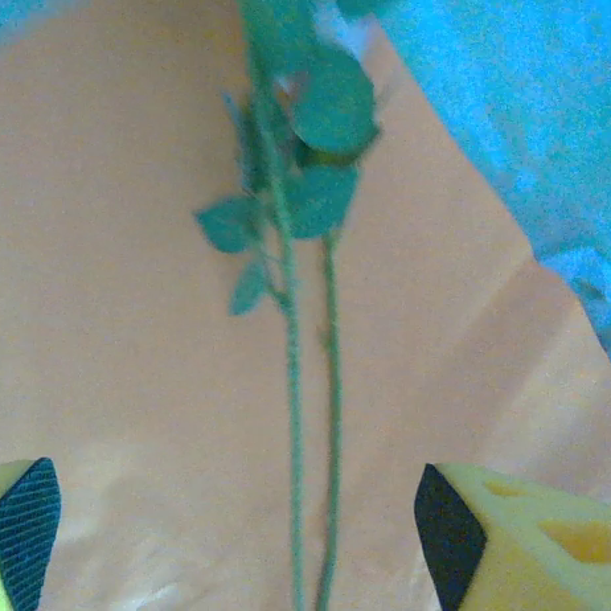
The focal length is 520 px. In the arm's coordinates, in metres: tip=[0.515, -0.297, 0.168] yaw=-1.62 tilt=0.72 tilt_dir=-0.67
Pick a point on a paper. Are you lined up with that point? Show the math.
Paper: at (8, 282)
Spot straight below the gripper: (83, 374)
Gap right in the image ≈ -0.033 m
Gap up in the image ≈ 0.040 m
Image right, in the arm's axes = (cos(yaw), sin(yaw)) = (cos(-1.62), sin(-1.62)) = (-0.049, -0.999)
Image up, in the arm's axes = (-sin(yaw), cos(yaw)) = (0.999, -0.049)
Move = gap right × image right + gap up × image up = -0.033 × (-0.049, -0.999) + 0.040 × (0.999, -0.049) = (0.042, 0.031) m
Target = tip + move = (0.515, -0.297) + (0.042, 0.031) = (0.557, -0.266) m
Length of the move = √(0.042² + 0.031²) = 0.052 m
Lined up (within 0.02 m)? 0.052 ≥ 0.02, so no
